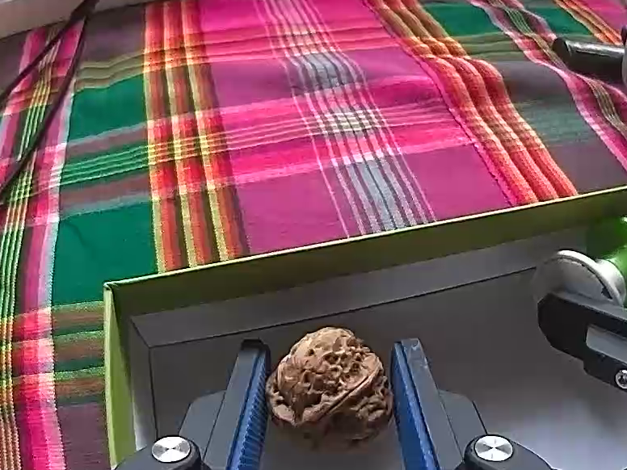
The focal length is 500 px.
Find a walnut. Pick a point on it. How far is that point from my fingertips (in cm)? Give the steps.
Where the fingertips would meet: at (329, 356), depth ≈ 13.1 cm
Walnut: at (331, 391), depth ≈ 10.1 cm
Ahead = object depth − fingertip depth = 10.1 − 13.1 = -3.0 cm
Right of the fingertips ≈ 0.1 cm
Down from the fingertips ≈ 0.0 cm
Distance = √(ahead² + right² + down²) = √((-3.0)² + 0.1² + 0.0²) = 3.0 cm
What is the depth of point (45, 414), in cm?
11.9
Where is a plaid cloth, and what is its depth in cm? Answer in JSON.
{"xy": [359, 81], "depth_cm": 21.0}
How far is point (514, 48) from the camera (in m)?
0.25
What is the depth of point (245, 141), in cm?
18.7
